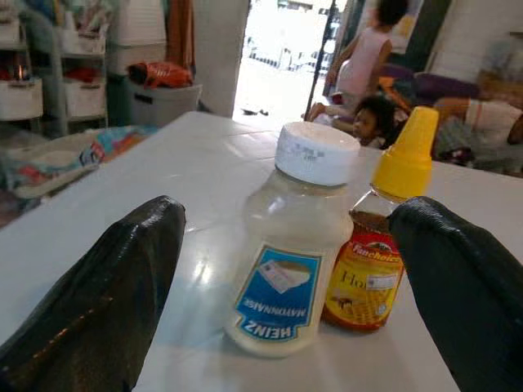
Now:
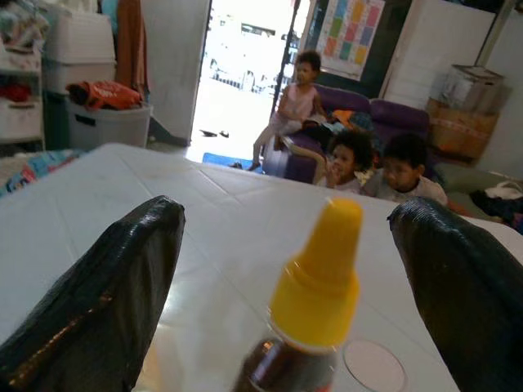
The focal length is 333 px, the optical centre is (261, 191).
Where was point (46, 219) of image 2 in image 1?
[162, 164]
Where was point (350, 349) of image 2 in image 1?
hidden
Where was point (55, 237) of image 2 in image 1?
[172, 176]
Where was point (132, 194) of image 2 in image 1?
[217, 150]
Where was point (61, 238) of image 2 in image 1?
[177, 177]
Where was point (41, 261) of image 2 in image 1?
[170, 190]
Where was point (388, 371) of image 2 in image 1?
hidden
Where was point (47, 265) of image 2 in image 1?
[175, 192]
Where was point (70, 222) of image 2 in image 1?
[179, 167]
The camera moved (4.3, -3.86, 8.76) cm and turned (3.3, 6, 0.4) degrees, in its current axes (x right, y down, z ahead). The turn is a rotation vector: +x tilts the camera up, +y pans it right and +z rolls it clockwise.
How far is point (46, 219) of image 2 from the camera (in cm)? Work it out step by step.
In image 1: (162, 164)
Lens distortion: small
Corrected for the turn = (162, 164) rotated by (-3.3, -6, -0.4) degrees = (123, 183)
Shift in x = 123 - 46 = 77 px
Pixels from centre = 123 - 261 = -138 px
Depth = (focal length × move right - pixels from centre × move ahead) / shift = (333 × 4.3 - (-138) × 8.76) / 77 = (1431.9 - (-1208.88)) / 77 = 2640.78 / 77 = 34.3 cm
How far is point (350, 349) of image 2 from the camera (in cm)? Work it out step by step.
In image 1: hidden, so can't triangulate
Depth by eye ≈ 26.6 cm
